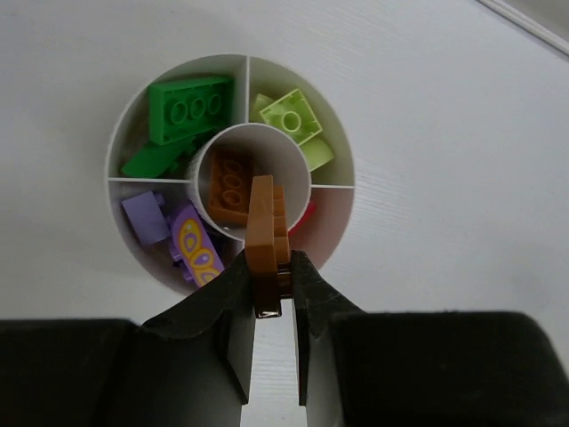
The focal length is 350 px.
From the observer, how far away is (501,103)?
1.283 feet

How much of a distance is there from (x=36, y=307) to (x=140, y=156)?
14.9 centimetres

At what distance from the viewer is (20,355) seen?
3.1 centimetres

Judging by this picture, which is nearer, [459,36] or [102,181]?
[102,181]

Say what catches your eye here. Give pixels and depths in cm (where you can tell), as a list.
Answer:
- round white dish (342, 156): 23.2 cm
- red lego (306, 216)
- orange lego (228, 189): 22.0 cm

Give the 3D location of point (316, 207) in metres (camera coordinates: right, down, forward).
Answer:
(0.022, -0.008, 0.253)

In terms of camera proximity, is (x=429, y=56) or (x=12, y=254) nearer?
(x=12, y=254)

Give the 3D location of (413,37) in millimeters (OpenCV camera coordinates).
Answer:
(126, -180, 343)

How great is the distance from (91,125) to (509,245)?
0.454 m

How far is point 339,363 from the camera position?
1.24 inches

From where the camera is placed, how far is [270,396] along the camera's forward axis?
32.4 centimetres

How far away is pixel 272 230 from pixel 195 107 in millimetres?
124

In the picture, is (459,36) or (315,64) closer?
(315,64)

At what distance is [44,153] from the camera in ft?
0.803

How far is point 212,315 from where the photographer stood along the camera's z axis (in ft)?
0.260

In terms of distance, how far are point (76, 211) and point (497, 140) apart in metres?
0.428

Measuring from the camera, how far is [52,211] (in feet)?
0.818

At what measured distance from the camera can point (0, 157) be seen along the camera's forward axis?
0.236 metres
